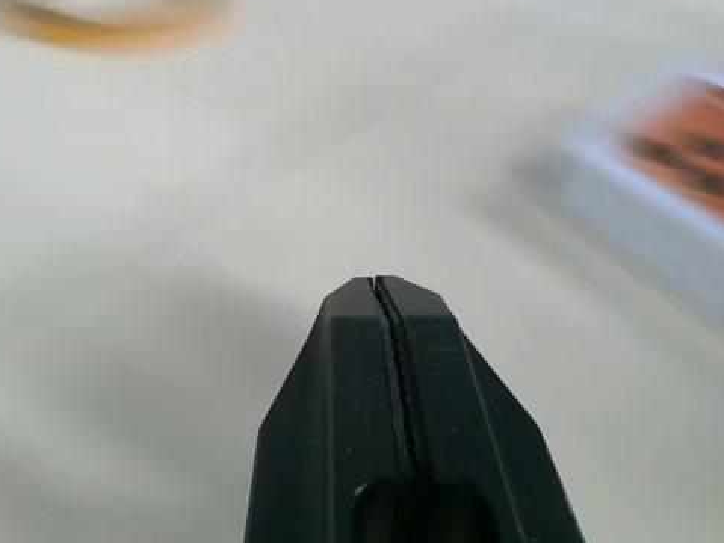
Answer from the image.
**distance from camera to the spot at (591, 158) (mm)?**
254 mm.

**distance from camera to the spot at (647, 310) (mm)?**
237 mm.

**distance from camera to the spot at (360, 387) (mm)?**
66 mm.

**distance from camera to the spot at (629, 165) (mm)?**
249 mm.

**distance from camera to the spot at (544, 465) (mm)?**
63 mm.

**distance from camera to the spot at (653, 322) (mm)?**
233 mm.

**At what distance from the camera does the spot at (436, 356) appear (mm)?**
70 mm.

**Between the spot at (653, 322) and the spot at (591, 158), what's the distance (mm)?**
72 mm.

